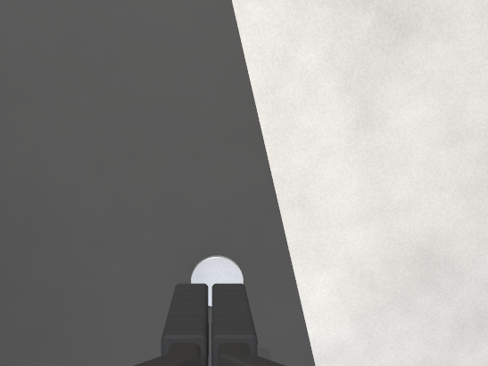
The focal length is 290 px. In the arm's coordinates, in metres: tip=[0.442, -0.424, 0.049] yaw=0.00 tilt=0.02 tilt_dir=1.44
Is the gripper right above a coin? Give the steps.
Coin: at (216, 272)
Going straight down, the gripper lands at: (210, 278)
Gap right in the image ≈ 0.003 m
Gap up in the image ≈ 0.002 m
Image right, in the arm's axes = (cos(yaw), sin(yaw)) = (cos(0.00), sin(0.00)) = (1.000, 0.000)
Image up, in the arm's axes = (-sin(yaw), cos(yaw)) = (0.000, 1.000)
Move = gap right × image right + gap up × image up = 0.003 × (1.000, 0.000) + 0.002 × (0.000, 1.000) = (0.003, 0.002) m
Goal = tip + move = (0.442, -0.424) + (0.003, 0.002) = (0.445, -0.422) m
Length of the move = √(0.003² + 0.002²) = 0.004 m
Lined up (within 0.02 m)? 0.004 < 0.02, so yes
